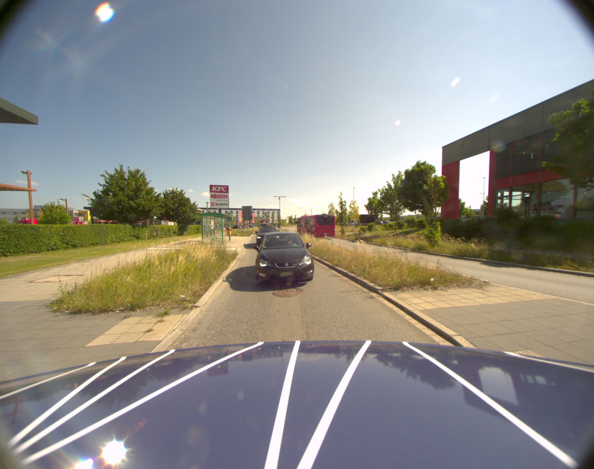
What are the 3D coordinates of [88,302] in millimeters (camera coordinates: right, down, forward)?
(-4050, 1260, 4023)

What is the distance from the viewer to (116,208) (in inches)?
690

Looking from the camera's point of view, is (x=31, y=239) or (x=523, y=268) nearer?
(x=523, y=268)

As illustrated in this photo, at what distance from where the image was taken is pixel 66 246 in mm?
11978

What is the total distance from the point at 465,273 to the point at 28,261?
57.1 ft

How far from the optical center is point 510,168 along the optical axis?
69.0 feet

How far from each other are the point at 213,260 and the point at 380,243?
47.9ft

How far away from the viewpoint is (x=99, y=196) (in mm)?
17069

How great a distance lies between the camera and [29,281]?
20.0 ft

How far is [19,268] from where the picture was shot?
7.53 meters

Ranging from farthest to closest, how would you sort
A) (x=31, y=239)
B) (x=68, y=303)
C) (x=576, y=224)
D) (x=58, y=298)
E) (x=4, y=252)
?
(x=576, y=224)
(x=31, y=239)
(x=4, y=252)
(x=58, y=298)
(x=68, y=303)

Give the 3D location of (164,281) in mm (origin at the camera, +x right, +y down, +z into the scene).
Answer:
(-3738, 1237, 5817)

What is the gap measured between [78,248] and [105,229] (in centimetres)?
250

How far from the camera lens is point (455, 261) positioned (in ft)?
34.7

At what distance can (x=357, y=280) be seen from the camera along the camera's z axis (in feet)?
19.8

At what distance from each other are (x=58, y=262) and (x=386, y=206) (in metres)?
30.8

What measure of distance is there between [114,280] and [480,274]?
37.5 ft

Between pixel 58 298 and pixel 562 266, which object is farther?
pixel 562 266

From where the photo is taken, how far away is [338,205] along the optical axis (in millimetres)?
28335

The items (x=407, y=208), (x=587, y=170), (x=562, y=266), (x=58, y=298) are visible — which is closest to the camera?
(x=58, y=298)

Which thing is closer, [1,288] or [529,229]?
[1,288]

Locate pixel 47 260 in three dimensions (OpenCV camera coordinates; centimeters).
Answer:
(-1086, 105, 904)

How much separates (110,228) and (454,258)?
22200 mm
